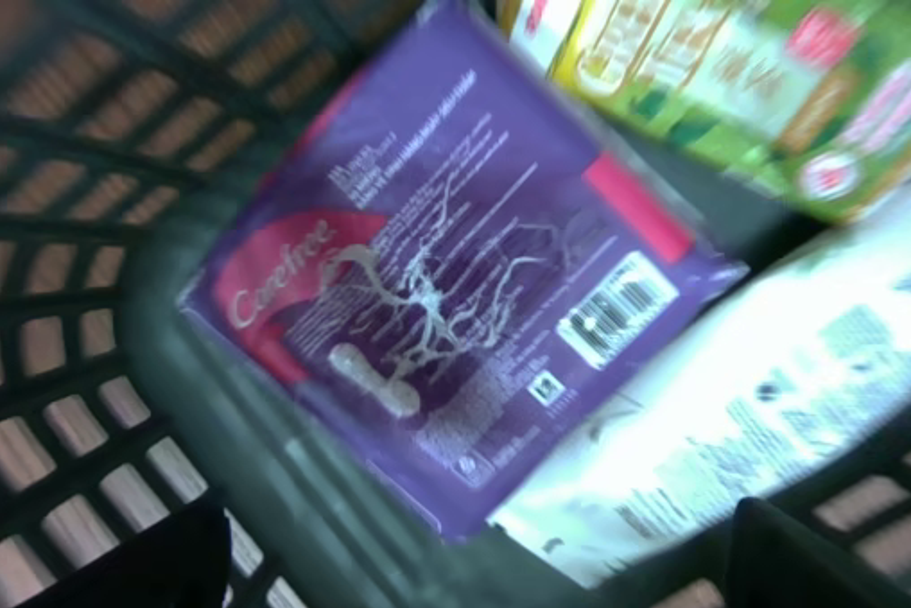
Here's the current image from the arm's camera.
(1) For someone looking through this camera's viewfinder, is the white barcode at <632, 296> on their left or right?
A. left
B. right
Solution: B
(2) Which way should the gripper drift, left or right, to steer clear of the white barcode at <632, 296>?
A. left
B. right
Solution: A
